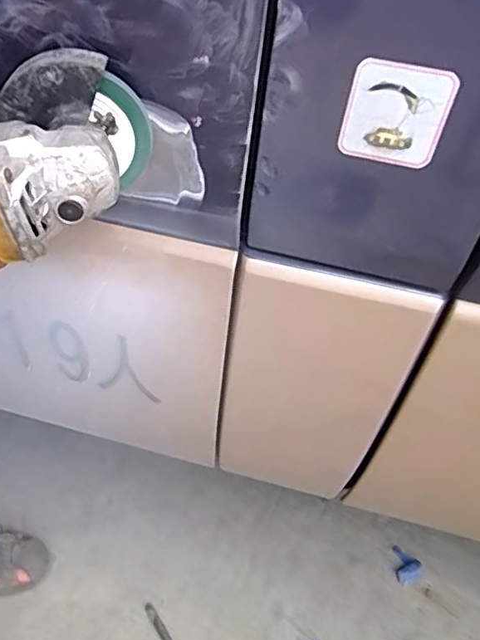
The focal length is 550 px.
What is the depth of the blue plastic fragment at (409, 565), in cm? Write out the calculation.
Edge pixels: (400, 548), (400, 584)
Actual size ≈ 6.5 cm
Size in the image = 584 − 548 = 36 px
Distance = focal length × actual size / size in the image = 550 × 6.5 / 36 = 99.3 cm
